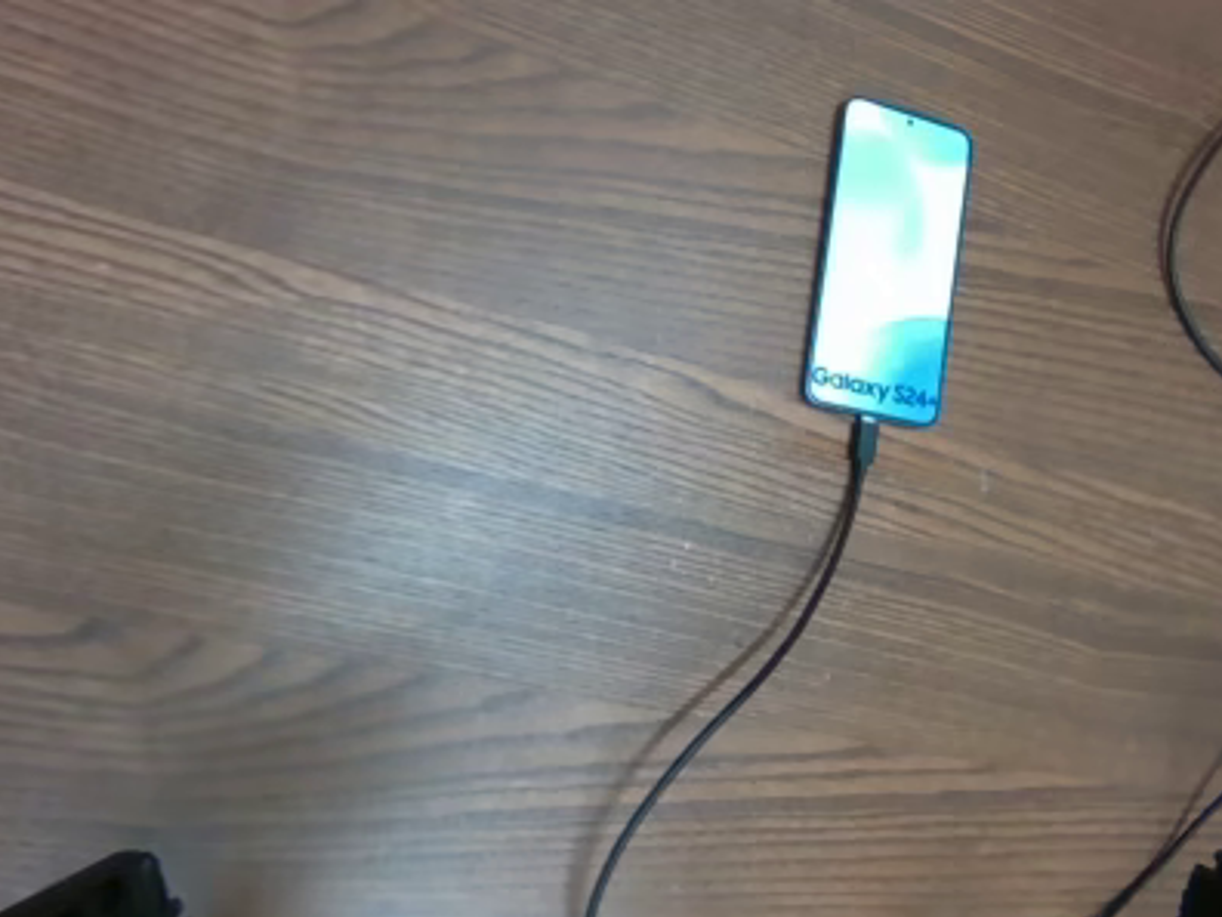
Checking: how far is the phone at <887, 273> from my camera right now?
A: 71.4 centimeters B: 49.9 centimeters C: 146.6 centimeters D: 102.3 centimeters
B
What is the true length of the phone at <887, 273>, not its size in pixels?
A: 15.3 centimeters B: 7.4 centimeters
A
